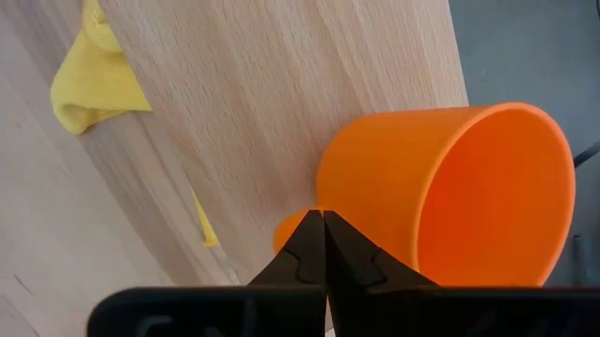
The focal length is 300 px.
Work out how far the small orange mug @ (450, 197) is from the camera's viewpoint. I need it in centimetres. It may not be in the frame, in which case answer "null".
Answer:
17.2 cm.
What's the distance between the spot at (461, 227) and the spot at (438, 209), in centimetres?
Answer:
1.6 cm.
